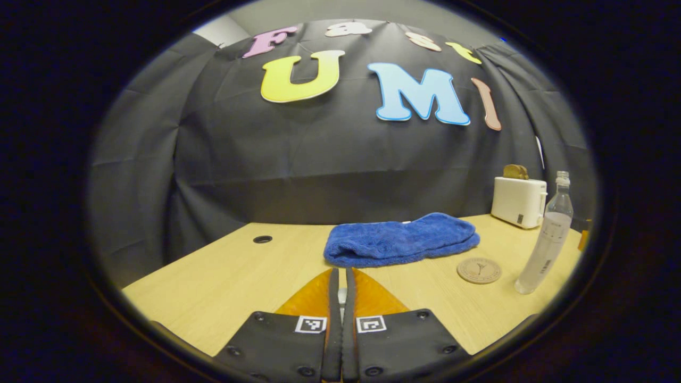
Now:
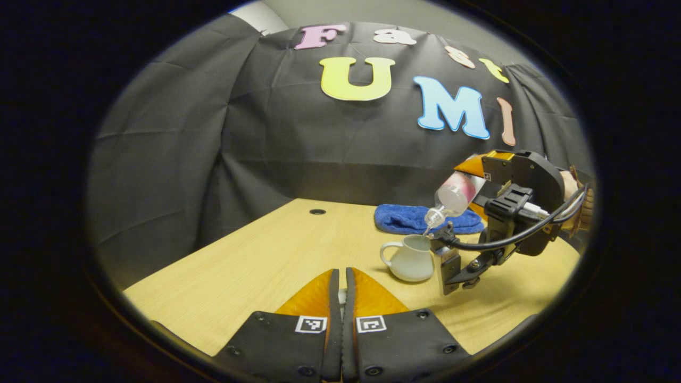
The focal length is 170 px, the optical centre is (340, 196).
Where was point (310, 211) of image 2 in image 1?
[255, 240]
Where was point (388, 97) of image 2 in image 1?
[338, 91]
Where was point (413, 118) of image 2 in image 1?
[370, 111]
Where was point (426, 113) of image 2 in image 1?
[386, 102]
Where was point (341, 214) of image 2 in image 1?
[290, 240]
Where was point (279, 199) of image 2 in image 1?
[232, 224]
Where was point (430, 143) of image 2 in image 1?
[396, 138]
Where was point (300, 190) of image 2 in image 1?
[252, 213]
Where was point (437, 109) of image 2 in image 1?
[400, 96]
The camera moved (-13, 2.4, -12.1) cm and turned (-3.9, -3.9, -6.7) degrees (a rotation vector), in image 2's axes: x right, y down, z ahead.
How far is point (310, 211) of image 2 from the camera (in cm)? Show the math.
Same point in image 1: (255, 240)
Lens distortion: too large to triangulate
Depth: about 58.6 cm
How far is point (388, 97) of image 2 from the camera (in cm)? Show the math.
Same point in image 1: (338, 91)
Lens distortion: too large to triangulate
Depth: about 58.0 cm
